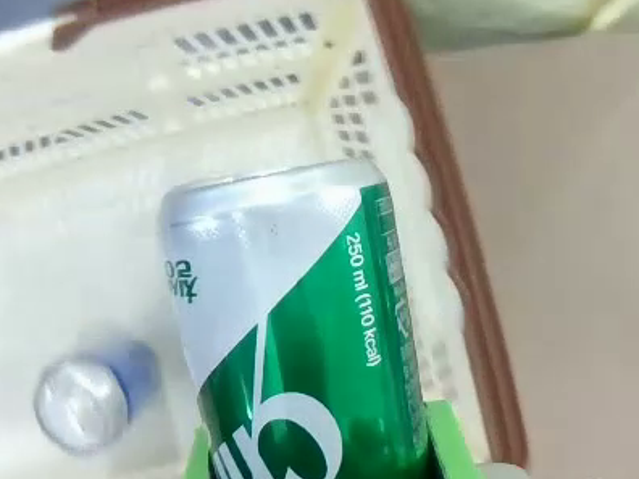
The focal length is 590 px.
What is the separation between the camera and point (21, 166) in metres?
0.383

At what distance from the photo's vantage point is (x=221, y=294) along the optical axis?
0.366 feet

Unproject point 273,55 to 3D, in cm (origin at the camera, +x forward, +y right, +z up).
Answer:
(34.0, -2.7, 11.1)

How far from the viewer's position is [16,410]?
0.371 m

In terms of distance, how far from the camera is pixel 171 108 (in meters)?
0.372

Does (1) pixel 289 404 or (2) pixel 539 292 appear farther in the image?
(2) pixel 539 292

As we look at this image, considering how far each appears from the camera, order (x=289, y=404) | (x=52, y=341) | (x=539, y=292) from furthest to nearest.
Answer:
1. (x=539, y=292)
2. (x=52, y=341)
3. (x=289, y=404)

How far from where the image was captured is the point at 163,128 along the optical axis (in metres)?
0.397

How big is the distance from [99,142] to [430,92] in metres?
0.239

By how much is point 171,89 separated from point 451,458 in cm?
29.0

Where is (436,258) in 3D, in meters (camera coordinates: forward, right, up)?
(0.258, 0.052, -0.008)

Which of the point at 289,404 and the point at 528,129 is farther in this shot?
the point at 528,129

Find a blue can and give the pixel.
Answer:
[89, 395]

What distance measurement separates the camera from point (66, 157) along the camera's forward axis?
394mm

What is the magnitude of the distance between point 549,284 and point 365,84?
29.1 cm

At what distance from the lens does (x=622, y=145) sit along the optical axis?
1.793ft

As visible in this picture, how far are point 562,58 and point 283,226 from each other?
533 mm

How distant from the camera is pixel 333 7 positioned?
0.976 feet
